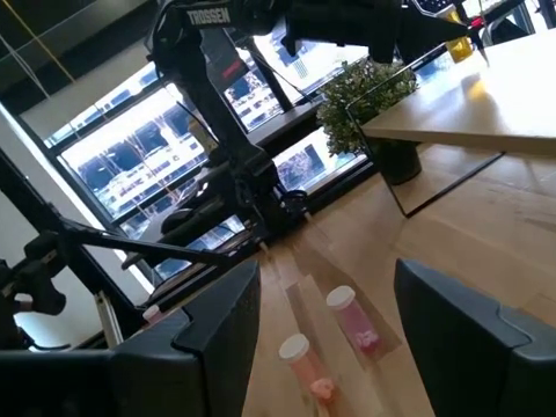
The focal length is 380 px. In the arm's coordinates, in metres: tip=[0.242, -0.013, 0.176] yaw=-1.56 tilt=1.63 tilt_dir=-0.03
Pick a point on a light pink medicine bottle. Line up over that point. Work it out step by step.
Light pink medicine bottle: pixel (297, 353)
Going straight down, the gripper lands: below the picture
Error right in the picture: about -0.089 m
Error up in the picture: about 0.166 m
Picture right, in the arm's axes = (cos(yaw), sin(yaw)) = (cos(-1.56), sin(-1.56)) = (0.011, -1.000)
Picture up, in the arm's axes = (-sin(yaw), cos(yaw)) = (1.000, 0.011)
Move = error right * picture right + error up * picture up = -0.089 * (0.011, -1.000) + 0.166 * (1.000, 0.011) = (0.165, 0.091) m
New position = tip + move = (0.242, -0.013) + (0.165, 0.091) = (0.407, 0.078) m
Length of the move = sqrt(0.165^2 + 0.091^2) = 0.188 m
Lined up before the move (within 0.02 m)? 0.188 >= 0.02, so no
